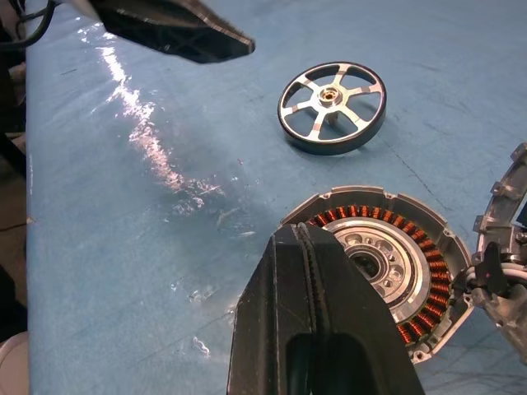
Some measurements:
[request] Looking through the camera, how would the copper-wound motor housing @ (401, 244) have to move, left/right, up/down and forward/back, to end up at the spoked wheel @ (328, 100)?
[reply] 19mm to the left, 97mm up, 82mm forward
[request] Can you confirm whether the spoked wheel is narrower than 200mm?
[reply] yes
